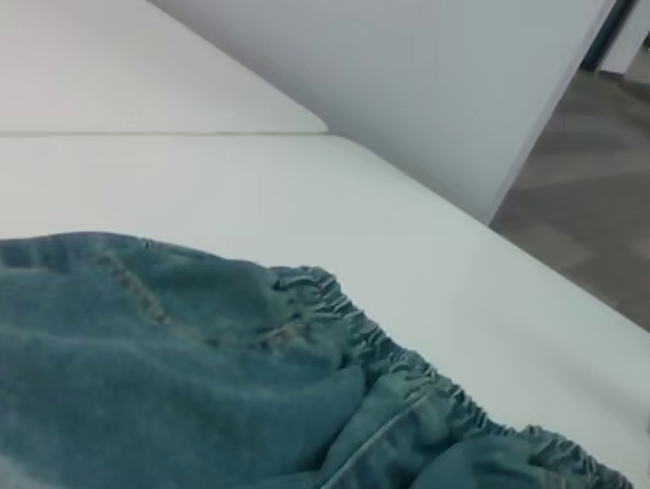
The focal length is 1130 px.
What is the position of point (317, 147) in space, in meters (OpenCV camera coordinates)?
(-0.005, -0.075, 0.879)

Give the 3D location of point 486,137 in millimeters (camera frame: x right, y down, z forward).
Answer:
(132, -88, 930)

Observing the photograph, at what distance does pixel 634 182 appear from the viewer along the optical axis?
473.3 cm

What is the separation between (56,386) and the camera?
0.402 m

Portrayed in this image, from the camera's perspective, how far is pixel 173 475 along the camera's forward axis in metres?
0.393

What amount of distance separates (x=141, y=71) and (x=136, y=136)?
0.470 ft

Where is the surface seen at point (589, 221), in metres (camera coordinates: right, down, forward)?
(0.903, -0.080, 3.823)

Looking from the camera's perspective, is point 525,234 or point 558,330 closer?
point 558,330

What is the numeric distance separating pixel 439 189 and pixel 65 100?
1.156 feet

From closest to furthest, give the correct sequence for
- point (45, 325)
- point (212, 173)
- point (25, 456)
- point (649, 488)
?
point (25, 456) < point (45, 325) < point (649, 488) < point (212, 173)

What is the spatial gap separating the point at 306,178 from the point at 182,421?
396mm

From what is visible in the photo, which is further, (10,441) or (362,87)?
(362,87)

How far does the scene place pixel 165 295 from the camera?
50.6cm

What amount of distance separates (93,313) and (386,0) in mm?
555

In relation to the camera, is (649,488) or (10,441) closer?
(10,441)

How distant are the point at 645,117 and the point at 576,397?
18.396 feet

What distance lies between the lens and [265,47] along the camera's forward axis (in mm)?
1002

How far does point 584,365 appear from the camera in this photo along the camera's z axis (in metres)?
0.710

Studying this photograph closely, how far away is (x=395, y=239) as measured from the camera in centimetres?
76.4

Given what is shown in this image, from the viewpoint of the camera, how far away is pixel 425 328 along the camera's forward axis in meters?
0.644

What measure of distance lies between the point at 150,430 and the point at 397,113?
59.4cm

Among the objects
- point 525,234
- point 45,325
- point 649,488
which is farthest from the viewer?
point 525,234

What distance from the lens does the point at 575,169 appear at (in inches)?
175.18
